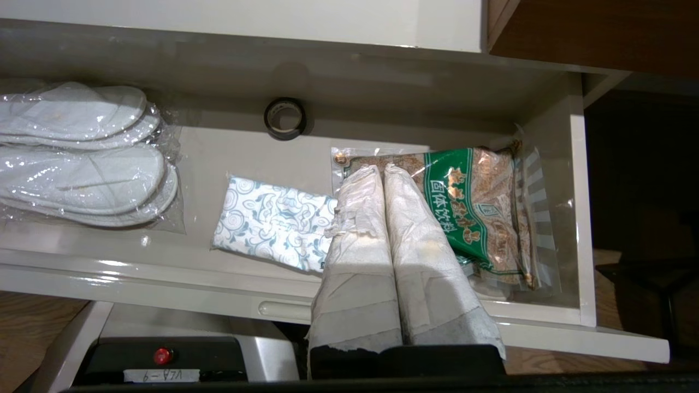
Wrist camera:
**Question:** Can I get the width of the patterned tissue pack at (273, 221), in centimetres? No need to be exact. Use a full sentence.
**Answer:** The real-world width of the patterned tissue pack at (273, 221) is close to 10 cm.

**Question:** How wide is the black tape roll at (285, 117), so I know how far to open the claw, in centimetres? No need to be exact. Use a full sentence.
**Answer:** A gripper closing on the black tape roll at (285, 117) needs an opening of about 6 cm.

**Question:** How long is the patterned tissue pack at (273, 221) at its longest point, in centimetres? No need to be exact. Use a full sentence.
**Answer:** Based on the photo, the length of the patterned tissue pack at (273, 221) is estimated at 15 cm.

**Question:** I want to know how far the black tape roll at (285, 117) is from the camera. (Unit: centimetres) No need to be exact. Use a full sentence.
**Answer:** The scene depth at the black tape roll at (285, 117) is 54 cm.

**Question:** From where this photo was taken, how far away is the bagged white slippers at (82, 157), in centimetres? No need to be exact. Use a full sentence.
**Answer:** Measured from the camera, the bagged white slippers at (82, 157) are 50 cm away.

